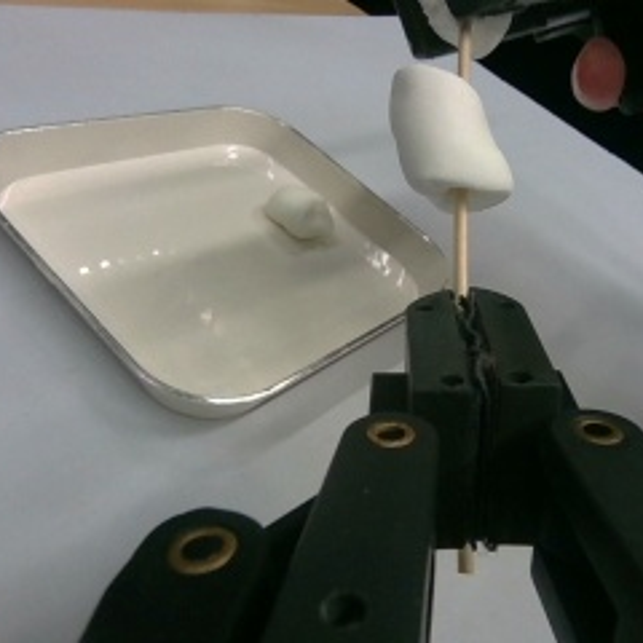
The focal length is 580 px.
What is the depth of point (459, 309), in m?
0.12
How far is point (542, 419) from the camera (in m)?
0.08
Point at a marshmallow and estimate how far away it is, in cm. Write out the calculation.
Location: (448, 154)
Edges: (400, 158), (485, 120)
Apparent size = √((485 − 400)² + (158 − 120)²) = 93 px
Real size ≈ 2.3 cm
Depth = focal length × real size / apparent size = 580 × 2.3 / 93 = 14.3 cm
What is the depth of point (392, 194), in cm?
33.0
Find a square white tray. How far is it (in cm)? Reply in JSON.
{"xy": [226, 304], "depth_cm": 22.3}
